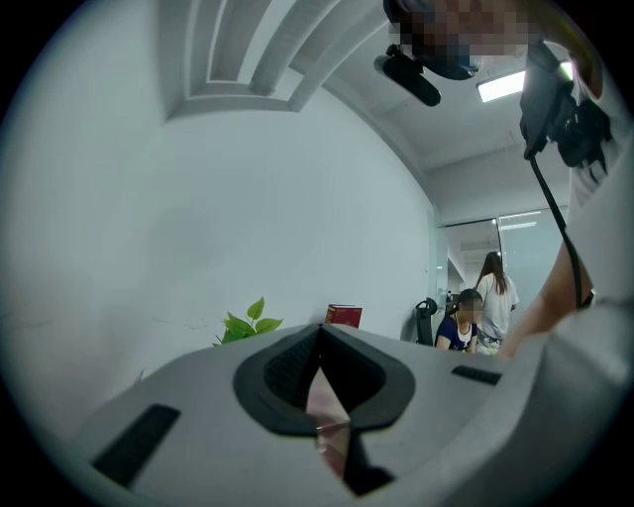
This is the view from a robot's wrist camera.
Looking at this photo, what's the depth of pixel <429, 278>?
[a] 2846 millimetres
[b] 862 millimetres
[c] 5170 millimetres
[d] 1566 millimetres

[d]

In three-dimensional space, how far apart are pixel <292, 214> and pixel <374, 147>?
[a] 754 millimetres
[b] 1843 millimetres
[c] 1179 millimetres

[c]

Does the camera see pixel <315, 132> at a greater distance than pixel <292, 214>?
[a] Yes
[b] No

[a]

